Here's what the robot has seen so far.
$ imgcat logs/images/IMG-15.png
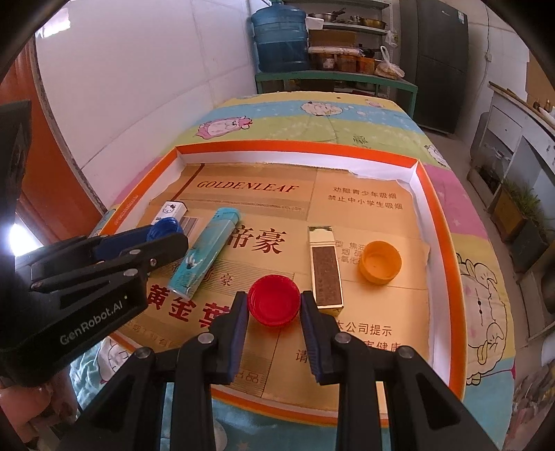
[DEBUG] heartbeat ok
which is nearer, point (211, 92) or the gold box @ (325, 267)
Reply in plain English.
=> The gold box @ (325, 267) is nearer.
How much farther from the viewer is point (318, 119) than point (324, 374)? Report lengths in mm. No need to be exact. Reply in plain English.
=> The gap is 268 mm.
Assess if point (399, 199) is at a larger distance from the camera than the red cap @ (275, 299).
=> Yes.
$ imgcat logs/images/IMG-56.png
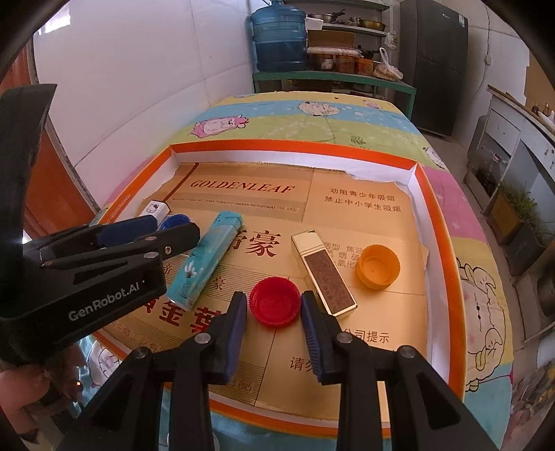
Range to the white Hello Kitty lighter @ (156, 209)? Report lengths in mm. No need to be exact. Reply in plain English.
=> Approximately 180 mm.
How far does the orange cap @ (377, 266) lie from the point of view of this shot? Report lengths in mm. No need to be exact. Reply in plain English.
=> 134 mm from the camera.
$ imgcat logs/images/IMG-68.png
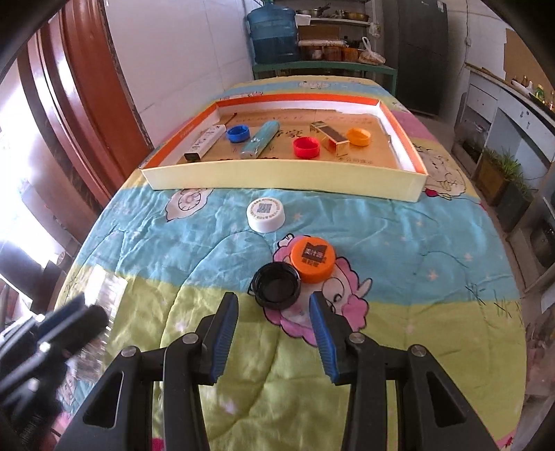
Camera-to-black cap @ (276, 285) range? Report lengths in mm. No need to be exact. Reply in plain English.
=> It's roughly 136 mm from the lens.
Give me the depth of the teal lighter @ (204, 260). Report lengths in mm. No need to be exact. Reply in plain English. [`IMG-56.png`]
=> 141 mm or so.
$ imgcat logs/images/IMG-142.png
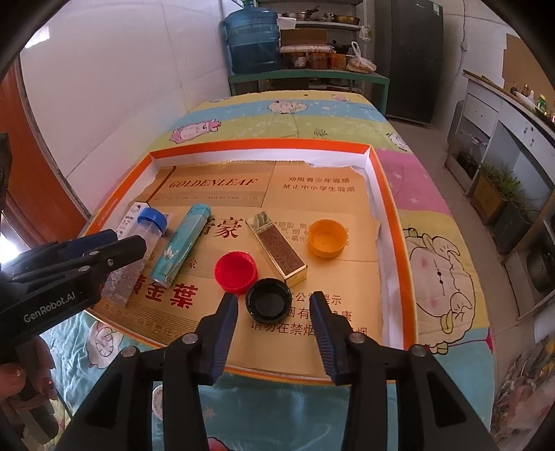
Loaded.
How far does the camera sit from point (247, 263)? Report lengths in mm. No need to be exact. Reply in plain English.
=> It's 154 mm away.
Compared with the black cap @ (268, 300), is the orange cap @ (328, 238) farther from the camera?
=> Yes.
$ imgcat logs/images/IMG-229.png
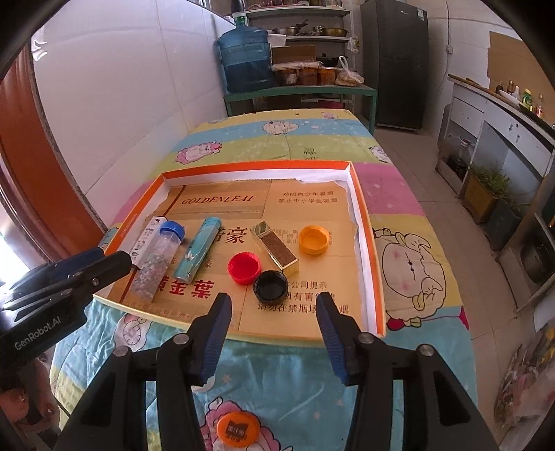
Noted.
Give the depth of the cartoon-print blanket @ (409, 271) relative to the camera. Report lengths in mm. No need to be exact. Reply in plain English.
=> 184 mm, roughly.
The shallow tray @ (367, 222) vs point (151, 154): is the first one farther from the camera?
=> No.
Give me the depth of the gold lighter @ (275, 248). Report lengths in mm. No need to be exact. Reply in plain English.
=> 195 mm from the camera.
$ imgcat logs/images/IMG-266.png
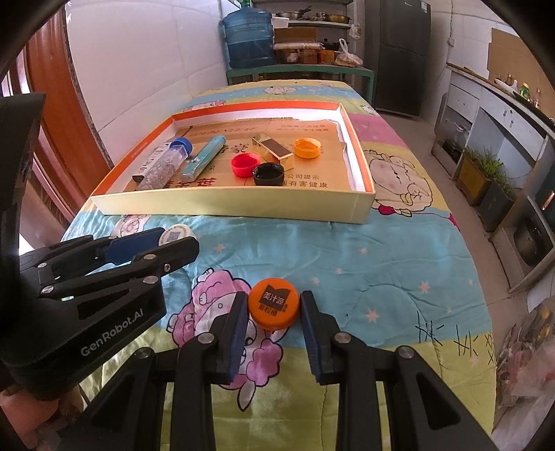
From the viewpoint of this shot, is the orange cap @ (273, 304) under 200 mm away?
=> Yes.
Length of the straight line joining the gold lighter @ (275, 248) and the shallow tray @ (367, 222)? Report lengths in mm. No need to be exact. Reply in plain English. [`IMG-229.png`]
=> Looks like 92 mm.
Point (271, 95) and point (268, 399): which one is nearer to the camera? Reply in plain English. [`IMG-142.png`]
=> Point (268, 399) is the nearer one.
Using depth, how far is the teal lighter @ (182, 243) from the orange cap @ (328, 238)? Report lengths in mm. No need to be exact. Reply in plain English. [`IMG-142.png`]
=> Around 118 mm, point to point.
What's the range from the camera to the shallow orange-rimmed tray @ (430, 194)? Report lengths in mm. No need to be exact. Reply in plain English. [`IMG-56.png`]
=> Around 147 mm.
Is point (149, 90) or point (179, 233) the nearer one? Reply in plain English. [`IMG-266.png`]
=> Point (179, 233), it seems.
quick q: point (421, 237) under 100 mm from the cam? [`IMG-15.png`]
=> No.
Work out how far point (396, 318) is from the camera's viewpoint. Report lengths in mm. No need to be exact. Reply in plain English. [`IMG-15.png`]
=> It's 120 mm away.
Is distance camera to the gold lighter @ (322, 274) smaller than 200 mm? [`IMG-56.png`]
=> Yes.
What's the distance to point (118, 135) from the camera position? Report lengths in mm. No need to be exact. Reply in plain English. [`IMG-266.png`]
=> 293 mm.
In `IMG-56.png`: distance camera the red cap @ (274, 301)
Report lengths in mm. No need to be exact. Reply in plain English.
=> 126 mm.
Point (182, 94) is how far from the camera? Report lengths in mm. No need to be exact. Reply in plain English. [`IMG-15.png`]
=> I'd say 366 mm.
